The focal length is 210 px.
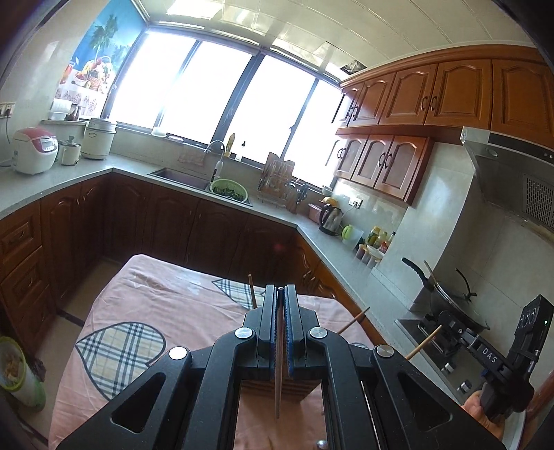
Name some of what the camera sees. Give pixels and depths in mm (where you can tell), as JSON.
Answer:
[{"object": "thin reddish-brown chopstick", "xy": [278, 367]}, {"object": "light chopstick", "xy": [423, 343]}, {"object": "container", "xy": [16, 374]}, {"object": "kettle", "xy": [331, 218], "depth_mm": 1989}, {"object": "rice cooker", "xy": [34, 151]}, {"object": "L-shaped counter", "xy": [332, 253]}]

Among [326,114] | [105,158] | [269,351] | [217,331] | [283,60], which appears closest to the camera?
[269,351]

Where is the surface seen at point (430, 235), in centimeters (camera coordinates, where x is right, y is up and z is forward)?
(85.2, -0.1, 103.7)

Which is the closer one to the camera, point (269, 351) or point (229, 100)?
point (269, 351)

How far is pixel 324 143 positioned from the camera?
253.3 centimetres

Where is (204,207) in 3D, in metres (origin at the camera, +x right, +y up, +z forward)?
(-0.526, 0.196, 1.514)

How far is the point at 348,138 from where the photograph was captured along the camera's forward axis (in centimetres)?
214.3

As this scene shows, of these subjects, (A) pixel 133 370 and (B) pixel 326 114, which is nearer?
(A) pixel 133 370

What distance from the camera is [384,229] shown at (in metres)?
1.58

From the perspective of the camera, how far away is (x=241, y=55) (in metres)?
1.81

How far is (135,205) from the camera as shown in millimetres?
1368

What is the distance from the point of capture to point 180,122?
6.432 feet

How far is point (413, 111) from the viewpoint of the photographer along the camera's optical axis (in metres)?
1.09

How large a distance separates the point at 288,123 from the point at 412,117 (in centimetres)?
155.0

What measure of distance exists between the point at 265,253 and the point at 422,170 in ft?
4.29

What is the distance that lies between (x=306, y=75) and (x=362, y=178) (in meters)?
1.51

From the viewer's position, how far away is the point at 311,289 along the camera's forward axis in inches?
50.46

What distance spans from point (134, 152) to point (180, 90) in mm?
806
